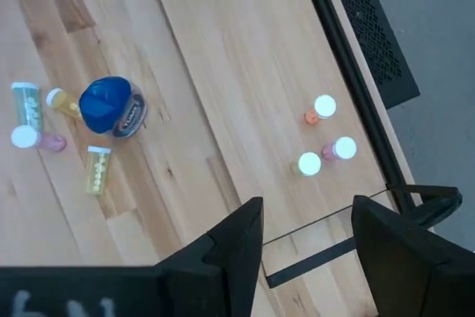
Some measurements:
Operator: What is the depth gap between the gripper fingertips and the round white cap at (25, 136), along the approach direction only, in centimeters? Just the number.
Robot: 21.5
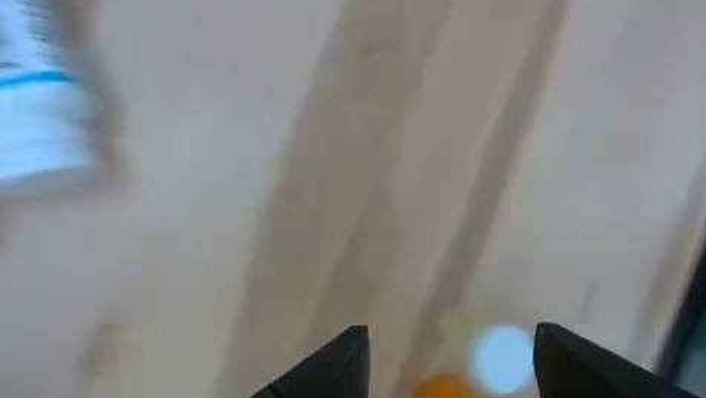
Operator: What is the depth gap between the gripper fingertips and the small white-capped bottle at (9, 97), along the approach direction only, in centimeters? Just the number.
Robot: 6.9
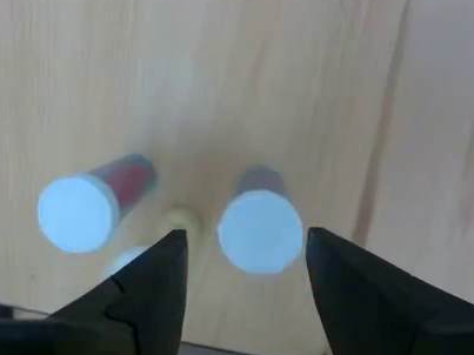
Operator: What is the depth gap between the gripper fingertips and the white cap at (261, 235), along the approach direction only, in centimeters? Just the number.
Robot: 1.1
